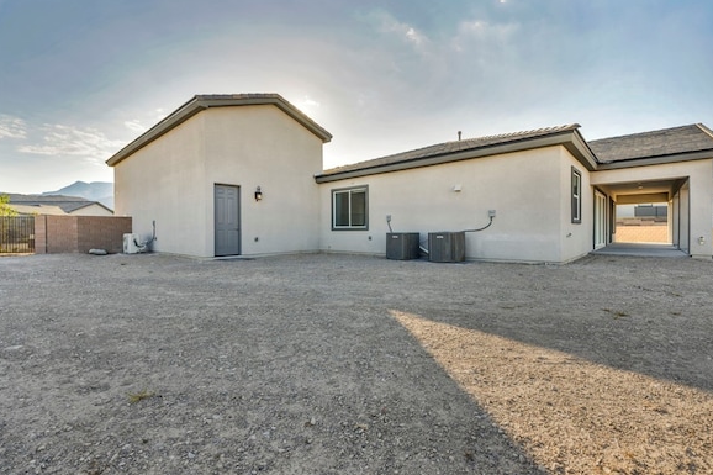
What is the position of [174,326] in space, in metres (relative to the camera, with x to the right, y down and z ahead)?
(-1.75, 0.86, 3.10)

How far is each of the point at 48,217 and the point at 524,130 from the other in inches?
630

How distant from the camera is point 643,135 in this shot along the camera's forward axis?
431 inches

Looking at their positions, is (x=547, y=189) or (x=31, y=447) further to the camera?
(x=547, y=189)

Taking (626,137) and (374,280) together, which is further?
(626,137)

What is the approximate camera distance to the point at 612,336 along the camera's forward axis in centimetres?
268

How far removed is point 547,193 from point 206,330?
277 inches

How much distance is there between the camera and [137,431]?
59.4 inches

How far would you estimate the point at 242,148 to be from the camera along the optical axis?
921 centimetres

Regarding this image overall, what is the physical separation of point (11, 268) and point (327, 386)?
9294 mm

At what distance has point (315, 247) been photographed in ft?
36.9

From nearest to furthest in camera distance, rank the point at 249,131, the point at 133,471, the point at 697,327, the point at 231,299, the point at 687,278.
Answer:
the point at 133,471, the point at 697,327, the point at 231,299, the point at 687,278, the point at 249,131

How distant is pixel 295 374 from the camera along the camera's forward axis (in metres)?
2.07

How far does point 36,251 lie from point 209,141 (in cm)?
832

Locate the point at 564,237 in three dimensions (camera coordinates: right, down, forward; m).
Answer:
(4.74, 0.00, 7.00)

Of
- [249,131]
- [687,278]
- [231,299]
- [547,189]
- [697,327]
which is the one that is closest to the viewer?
[697,327]

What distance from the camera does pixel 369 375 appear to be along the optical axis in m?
2.03

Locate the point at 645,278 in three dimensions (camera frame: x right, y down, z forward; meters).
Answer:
(5.05, 0.71, 5.32)

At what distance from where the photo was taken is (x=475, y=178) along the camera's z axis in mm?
7741

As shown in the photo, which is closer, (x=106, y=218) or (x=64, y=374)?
(x=64, y=374)

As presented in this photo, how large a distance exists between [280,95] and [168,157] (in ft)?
13.6

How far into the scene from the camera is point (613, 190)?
12.7m

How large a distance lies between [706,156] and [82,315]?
42.4 ft
